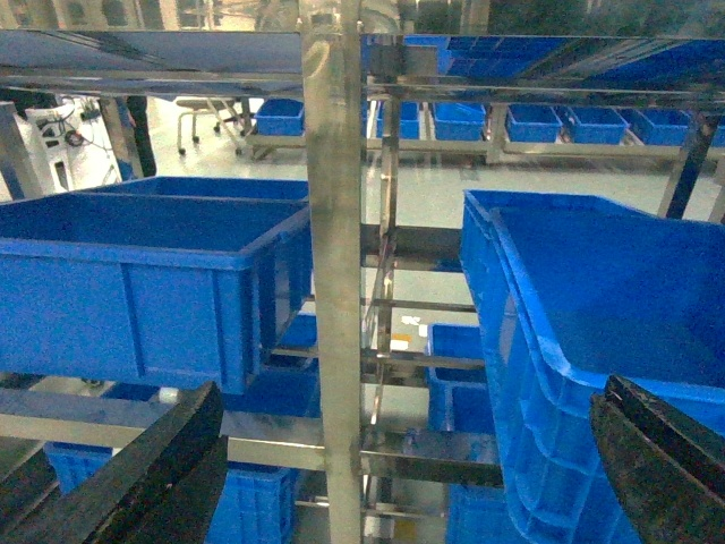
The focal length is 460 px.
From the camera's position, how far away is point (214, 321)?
0.483 metres

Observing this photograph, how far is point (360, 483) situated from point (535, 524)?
0.201 metres

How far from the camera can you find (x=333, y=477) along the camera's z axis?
485 millimetres

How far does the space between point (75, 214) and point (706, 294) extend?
3.372 ft

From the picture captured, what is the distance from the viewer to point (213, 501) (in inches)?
3.90

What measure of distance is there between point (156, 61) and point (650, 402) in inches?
20.83

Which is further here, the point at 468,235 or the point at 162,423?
the point at 468,235

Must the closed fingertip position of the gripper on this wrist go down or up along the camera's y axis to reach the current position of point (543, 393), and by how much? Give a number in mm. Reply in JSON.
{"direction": "down", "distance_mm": 56}

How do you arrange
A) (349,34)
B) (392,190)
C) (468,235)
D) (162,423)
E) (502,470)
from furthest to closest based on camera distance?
(392,190)
(468,235)
(502,470)
(349,34)
(162,423)

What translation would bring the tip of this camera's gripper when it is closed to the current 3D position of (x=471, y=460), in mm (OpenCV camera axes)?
(88, 151, 349)

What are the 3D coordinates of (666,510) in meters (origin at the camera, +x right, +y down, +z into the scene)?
(0.052, 0.040, 0.081)

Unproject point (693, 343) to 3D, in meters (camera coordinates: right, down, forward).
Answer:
(0.450, 0.084, 0.642)

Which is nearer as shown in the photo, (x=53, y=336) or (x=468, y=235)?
(x=53, y=336)

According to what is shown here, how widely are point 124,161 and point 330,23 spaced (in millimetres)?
1027

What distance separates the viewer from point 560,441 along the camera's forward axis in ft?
1.028

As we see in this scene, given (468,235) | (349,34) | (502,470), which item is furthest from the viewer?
(468,235)

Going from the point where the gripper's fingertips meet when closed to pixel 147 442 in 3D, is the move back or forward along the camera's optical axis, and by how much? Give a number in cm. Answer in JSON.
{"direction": "back", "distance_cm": 2.2}

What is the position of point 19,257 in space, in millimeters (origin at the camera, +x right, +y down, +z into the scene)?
(-378, -28, 489)

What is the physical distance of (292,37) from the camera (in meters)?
0.304

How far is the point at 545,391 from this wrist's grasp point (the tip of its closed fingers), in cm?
24.1

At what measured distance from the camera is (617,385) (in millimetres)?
94

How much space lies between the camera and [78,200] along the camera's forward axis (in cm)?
81.5

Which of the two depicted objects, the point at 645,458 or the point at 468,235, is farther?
the point at 468,235

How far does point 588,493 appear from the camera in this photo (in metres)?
0.322

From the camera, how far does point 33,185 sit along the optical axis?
1167 millimetres

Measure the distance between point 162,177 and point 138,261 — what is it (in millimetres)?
743

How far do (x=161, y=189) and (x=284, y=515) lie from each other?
794mm
